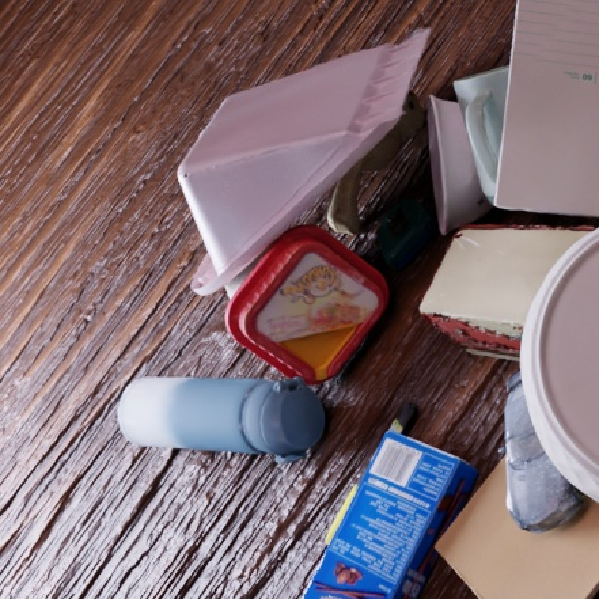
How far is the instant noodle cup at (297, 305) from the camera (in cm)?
107.8
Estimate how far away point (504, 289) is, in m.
0.874
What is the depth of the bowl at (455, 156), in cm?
104.4
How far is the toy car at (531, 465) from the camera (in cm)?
84.0
